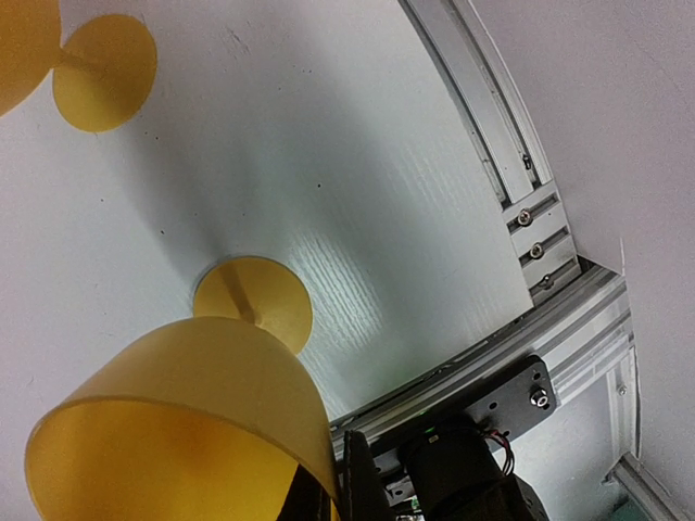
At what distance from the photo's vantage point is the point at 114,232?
0.202 metres

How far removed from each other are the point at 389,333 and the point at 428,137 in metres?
0.128

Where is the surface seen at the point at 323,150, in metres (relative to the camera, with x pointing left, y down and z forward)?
(0.009, -0.062, 0.204)

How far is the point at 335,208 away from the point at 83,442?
17.3cm

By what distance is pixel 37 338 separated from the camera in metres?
0.215

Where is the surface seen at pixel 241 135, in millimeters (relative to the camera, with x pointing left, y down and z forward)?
(55, -71, 196)

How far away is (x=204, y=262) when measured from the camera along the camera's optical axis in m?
0.215

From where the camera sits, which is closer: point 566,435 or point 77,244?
point 77,244

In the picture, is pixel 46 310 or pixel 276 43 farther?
pixel 46 310

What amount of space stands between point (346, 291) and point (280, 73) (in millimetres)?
136

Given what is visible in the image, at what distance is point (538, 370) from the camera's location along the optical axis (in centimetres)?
24.9

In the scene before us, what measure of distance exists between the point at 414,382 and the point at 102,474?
0.714 feet

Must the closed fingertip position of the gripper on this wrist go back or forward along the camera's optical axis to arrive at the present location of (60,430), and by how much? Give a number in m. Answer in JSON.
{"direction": "back", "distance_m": 0.024}

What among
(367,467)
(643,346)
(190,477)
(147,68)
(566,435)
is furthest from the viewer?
(566,435)

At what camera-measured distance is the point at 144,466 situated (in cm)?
9.7

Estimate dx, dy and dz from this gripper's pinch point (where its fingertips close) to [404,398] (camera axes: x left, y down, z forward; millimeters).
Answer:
(-48, 49, 166)

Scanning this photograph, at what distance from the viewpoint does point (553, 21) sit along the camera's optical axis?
0.482ft

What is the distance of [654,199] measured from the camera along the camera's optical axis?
0.502 ft

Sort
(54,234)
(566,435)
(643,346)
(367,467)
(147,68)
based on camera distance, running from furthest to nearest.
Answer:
(566,435), (643,346), (54,234), (147,68), (367,467)

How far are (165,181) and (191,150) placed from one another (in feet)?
0.080

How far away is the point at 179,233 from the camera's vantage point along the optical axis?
208 millimetres

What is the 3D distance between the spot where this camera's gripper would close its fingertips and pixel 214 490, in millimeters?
51

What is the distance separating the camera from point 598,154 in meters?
0.180

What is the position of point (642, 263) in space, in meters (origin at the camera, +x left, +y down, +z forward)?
(-0.198, 0.001, 0.189)

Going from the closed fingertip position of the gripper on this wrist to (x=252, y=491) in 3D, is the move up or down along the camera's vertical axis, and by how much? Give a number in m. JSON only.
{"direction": "down", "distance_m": 0.026}

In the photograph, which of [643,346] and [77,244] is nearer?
[77,244]

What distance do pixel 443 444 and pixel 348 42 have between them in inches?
10.21
